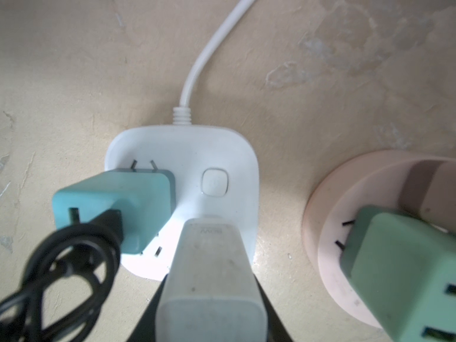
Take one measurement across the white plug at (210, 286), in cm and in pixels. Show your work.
Real size: about 2.8 cm
Edge pixels: (164, 286), (257, 286)
Size in pixels = 257 - 164 = 93 px
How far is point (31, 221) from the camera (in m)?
0.181
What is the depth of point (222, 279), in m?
0.062
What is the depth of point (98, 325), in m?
0.195
